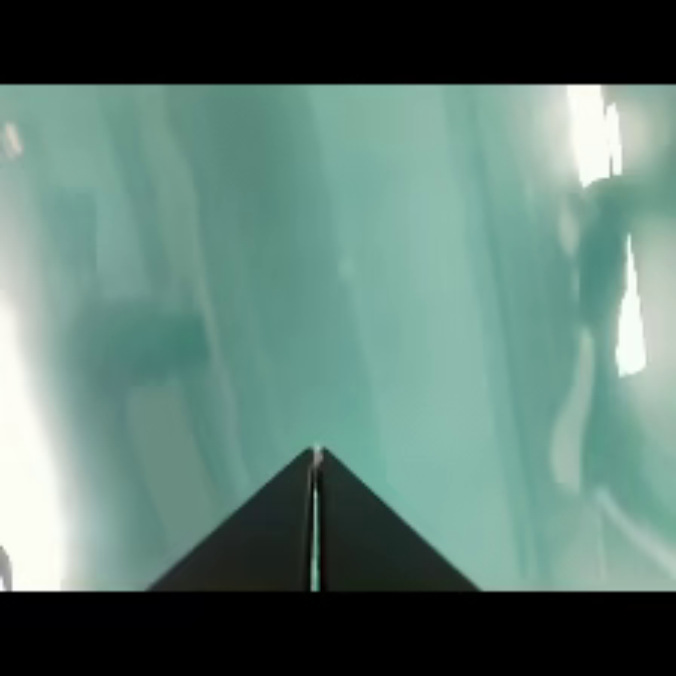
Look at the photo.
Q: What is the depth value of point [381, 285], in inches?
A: The camera is 12.7 inches from point [381, 285].
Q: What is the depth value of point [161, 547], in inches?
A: The camera is 12.2 inches from point [161, 547].
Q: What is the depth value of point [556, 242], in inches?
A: The camera is 13.4 inches from point [556, 242].
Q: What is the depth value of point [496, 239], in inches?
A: The camera is 13.1 inches from point [496, 239].
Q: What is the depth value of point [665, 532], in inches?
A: The camera is 15.3 inches from point [665, 532].
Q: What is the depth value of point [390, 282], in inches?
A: The camera is 12.8 inches from point [390, 282].
